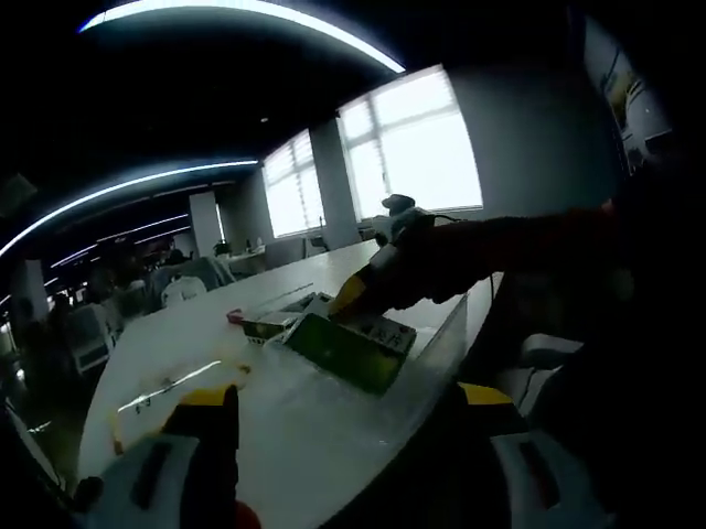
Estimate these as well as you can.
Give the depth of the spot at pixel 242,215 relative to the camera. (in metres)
5.285 m.
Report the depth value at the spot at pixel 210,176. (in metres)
4.267 m.
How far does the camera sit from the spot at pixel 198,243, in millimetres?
4806 mm.
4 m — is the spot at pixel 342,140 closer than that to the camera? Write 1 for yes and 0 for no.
1
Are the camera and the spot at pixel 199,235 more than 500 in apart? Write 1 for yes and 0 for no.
0
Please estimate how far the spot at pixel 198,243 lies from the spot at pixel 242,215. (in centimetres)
133.2 cm.
